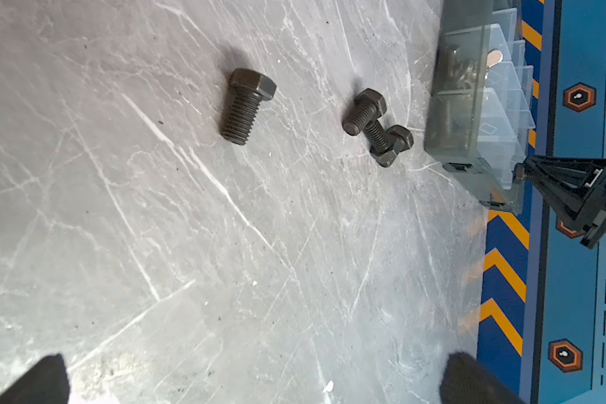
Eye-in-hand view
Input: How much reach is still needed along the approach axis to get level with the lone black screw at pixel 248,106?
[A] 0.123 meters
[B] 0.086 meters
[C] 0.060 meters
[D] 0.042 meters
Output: [A] 0.123 meters
